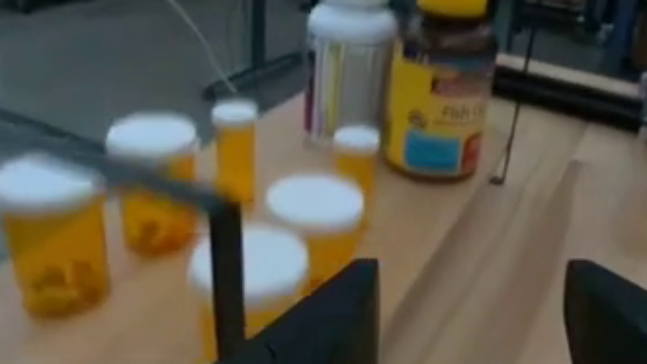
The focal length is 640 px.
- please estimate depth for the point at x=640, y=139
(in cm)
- 65.5 cm
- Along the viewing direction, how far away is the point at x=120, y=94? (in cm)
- 289.0 cm
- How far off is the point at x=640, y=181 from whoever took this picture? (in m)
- 0.570 m
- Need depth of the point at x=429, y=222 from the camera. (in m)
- 0.412 m
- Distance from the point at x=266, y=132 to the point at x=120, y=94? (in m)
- 2.531 m
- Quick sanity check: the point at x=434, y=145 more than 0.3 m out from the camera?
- Yes
